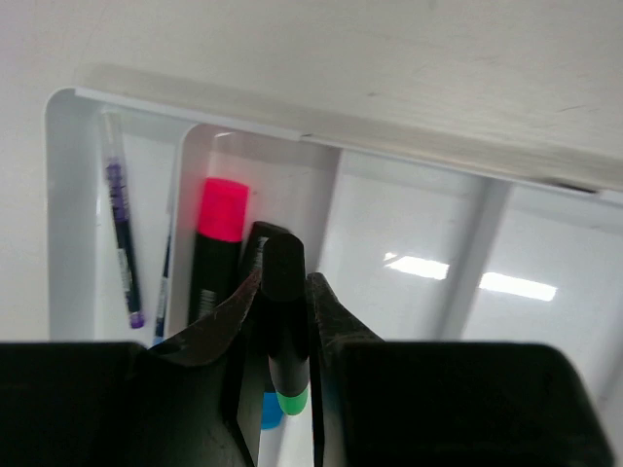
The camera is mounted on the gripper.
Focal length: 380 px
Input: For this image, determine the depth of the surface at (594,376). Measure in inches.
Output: Close to 8.7 in.
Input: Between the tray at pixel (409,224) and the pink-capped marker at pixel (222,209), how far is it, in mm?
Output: Best guess: 106 mm.
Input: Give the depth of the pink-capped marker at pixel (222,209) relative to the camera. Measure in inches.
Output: It's about 8.5 in away.
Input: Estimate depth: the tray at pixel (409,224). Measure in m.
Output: 0.217 m, roughly.
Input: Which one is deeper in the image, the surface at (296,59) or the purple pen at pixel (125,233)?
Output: The more distant is the purple pen at pixel (125,233).
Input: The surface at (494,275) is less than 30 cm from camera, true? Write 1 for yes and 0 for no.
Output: 1
